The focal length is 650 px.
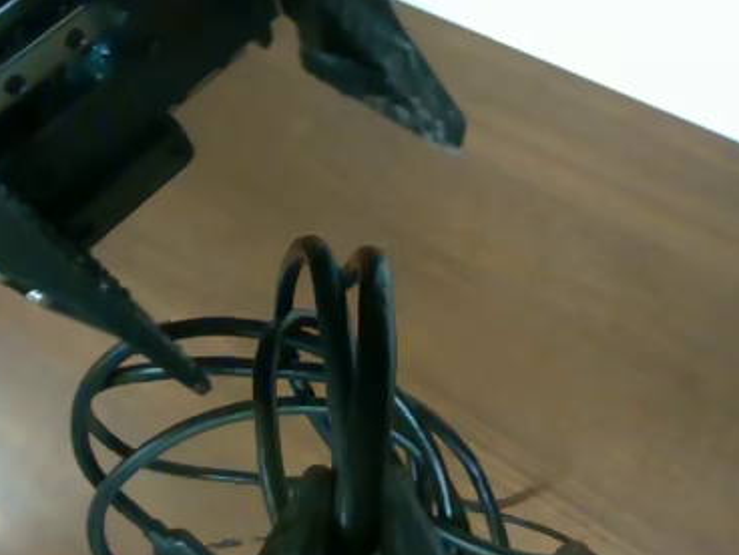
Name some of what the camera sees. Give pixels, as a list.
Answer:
- cables (332,364)

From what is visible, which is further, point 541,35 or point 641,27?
point 541,35

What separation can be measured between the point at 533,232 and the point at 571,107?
0.157 m

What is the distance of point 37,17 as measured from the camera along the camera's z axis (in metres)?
0.158

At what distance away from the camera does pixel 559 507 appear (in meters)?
0.533

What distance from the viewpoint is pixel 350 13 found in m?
0.175

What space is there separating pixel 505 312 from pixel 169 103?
0.445 meters

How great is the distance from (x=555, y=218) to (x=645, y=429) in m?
0.208

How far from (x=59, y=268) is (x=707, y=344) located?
0.575 metres

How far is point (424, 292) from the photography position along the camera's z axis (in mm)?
606

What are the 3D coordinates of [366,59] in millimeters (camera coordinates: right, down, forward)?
(-1, -62, 183)

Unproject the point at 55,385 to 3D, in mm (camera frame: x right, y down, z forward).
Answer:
(-279, 95, 573)

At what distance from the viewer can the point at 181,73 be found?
0.648ft

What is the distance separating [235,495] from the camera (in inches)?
21.14

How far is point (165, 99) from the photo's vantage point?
0.201 metres

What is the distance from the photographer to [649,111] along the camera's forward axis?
0.682 metres

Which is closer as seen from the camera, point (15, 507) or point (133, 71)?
point (133, 71)

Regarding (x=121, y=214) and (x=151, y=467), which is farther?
(x=151, y=467)
